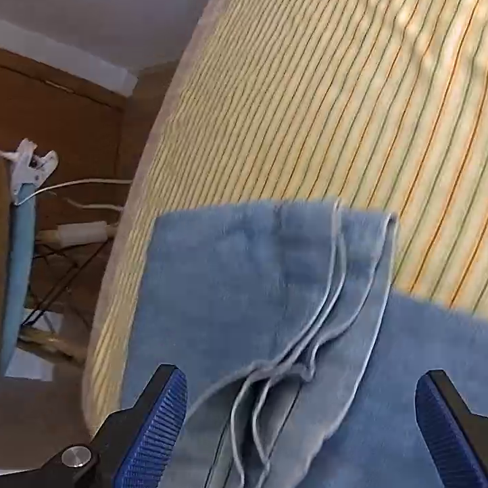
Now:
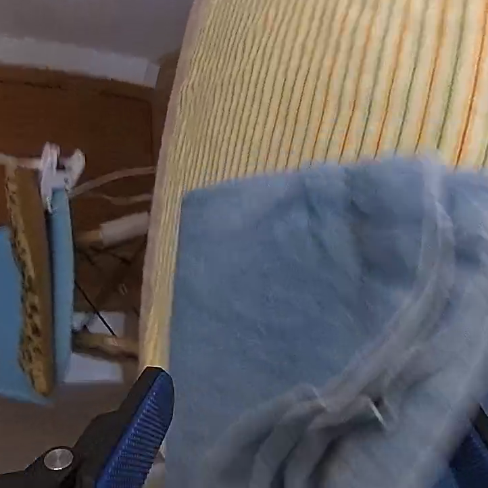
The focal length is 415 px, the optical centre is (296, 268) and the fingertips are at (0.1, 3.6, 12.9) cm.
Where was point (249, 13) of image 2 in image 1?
[242, 68]
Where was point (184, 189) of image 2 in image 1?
[157, 212]
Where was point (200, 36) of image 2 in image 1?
[192, 75]
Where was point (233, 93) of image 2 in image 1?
[215, 137]
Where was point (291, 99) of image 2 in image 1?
[266, 156]
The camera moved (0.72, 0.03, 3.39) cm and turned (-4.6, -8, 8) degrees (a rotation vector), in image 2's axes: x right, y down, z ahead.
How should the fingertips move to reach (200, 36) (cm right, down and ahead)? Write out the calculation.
Same point in image 1: (192, 75)
Lens distortion: significant, but it mostly cancels in the depth
Without the rotation = (192, 75) rotated by (4.6, 8, -8) degrees = (221, 52)
Disparity in x = 221 - 200 = 21 px
Pixels from centre = 221 - 296 = -75 px
Depth = (focal length * move right - pixels from centre * move ahead) / disparity = (415 * 0.72 - (-75) * 3.39) / 21 = (298.8 - (-254.25)) / 21 = 553.05 / 21 = 26.3 cm
Right of the camera ~ -7.0 cm
Down from the camera ~ -16.9 cm
Offset = (right, down, depth) - fingertips = (-7.0, -16.9, 26.3) - (0.1, 3.6, 12.9) = (-7.1, -20.5, 13.4) cm
Would the fingertips close on that exact spot? no
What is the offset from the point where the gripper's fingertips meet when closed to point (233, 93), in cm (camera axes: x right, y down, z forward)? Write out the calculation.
Same point in image 1: (215, 137)
Lens distortion: significant, but it mostly cancels in the depth
Without the rotation = (215, 137) rotated by (4.6, 8, -8) degrees = (253, 111)
Disparity in x = 253 - 233 = 20 px
Pixels from centre = 253 - 296 = -43 px
Depth = (focal length * move right - pixels from centre * move ahead) / disparity = (415 * 0.72 - (-43) * 3.39) / 20 = (298.8 - (-145.77)) / 20 = 444.57 / 20 = 22.2 cm
Right of the camera ~ -3.6 cm
Down from the camera ~ -10.1 cm
Offset = (right, down, depth) - fingertips = (-3.6, -10.1, 22.2) - (0.1, 3.6, 12.9) = (-3.7, -13.7, 9.3) cm
Would the fingertips close on that exact spot? no
